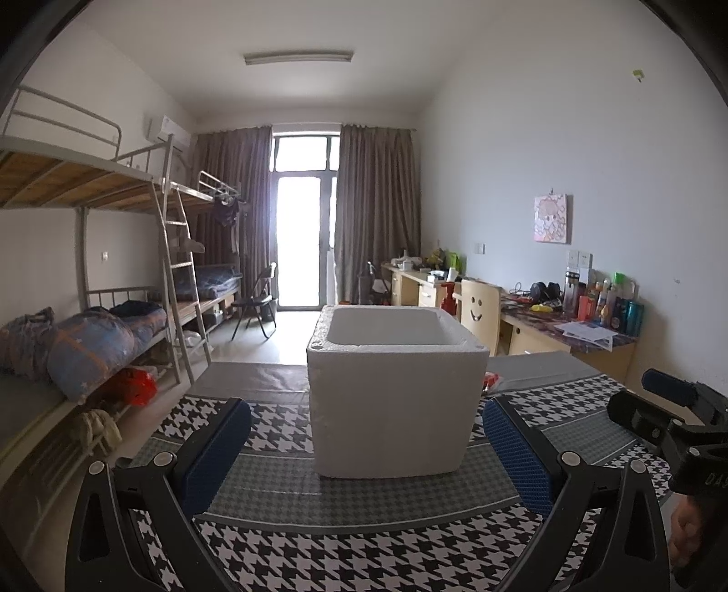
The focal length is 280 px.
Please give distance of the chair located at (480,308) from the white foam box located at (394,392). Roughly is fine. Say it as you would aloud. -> Four feet.
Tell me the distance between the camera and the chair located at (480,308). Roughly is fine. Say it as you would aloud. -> Four feet.
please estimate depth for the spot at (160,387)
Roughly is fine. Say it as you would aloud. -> Five feet.
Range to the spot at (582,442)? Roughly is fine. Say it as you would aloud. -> One foot.
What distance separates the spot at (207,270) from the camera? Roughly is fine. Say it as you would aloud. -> Eleven feet.
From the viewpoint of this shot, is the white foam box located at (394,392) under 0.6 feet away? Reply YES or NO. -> NO.
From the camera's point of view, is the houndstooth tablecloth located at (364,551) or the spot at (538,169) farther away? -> The spot at (538,169).
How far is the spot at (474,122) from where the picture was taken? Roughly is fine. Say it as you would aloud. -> Seven feet.
